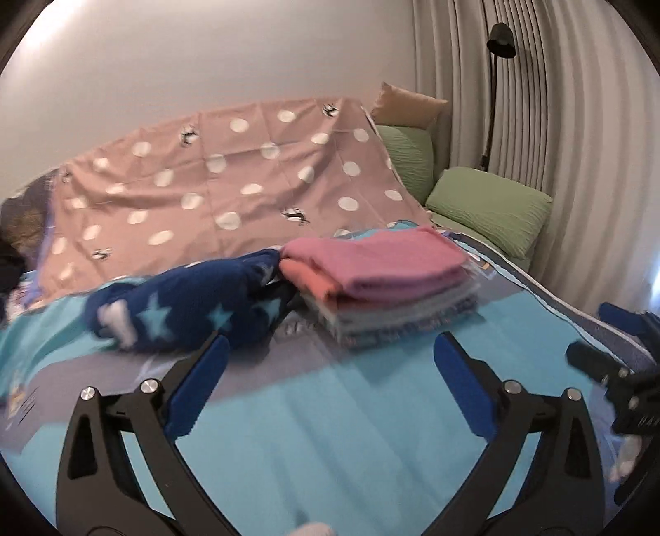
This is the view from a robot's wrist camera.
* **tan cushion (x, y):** (x=408, y=107)
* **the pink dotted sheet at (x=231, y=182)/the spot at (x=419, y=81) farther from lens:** The spot at (x=419, y=81).
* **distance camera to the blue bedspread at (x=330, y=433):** 6.7 in.
